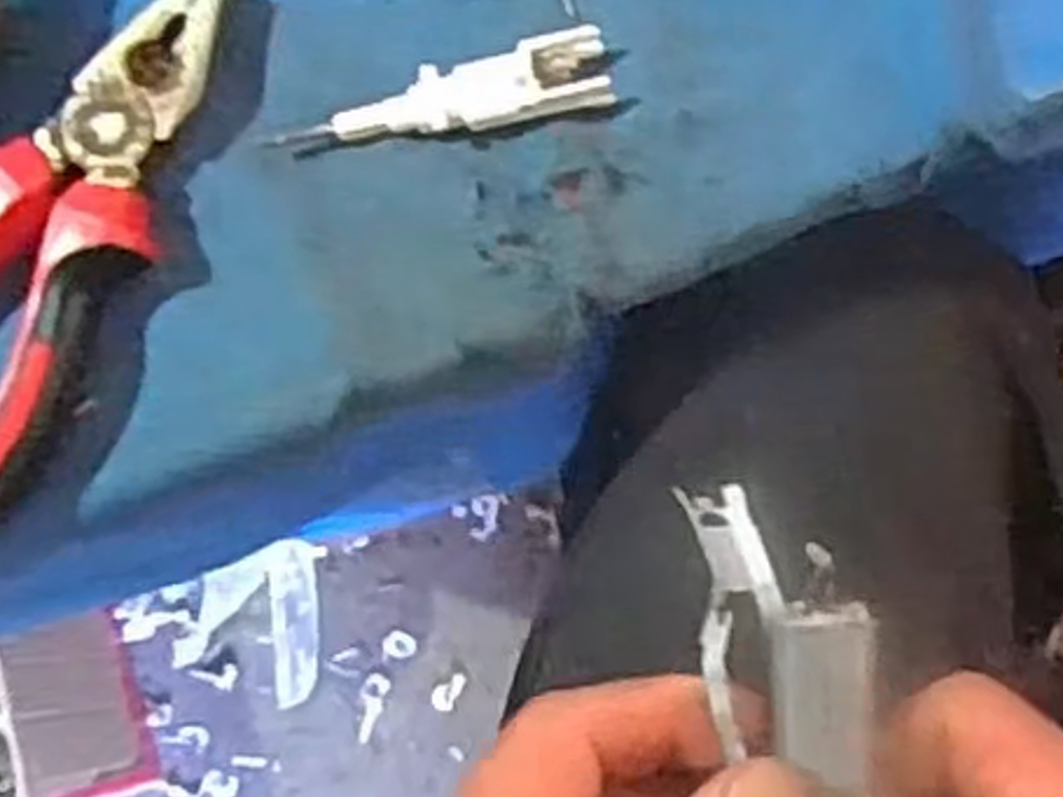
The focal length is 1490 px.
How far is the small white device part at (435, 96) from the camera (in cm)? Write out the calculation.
Edges: (274, 140), (614, 69)
Physical span: about 8.4 cm
Apparent span = sqrt((614 - 274)^2 + (140 - 69)^2) = 347 px
Depth = focal length * physical span / apparent span = 1490 * 8.4 / 347 = 36.1 cm
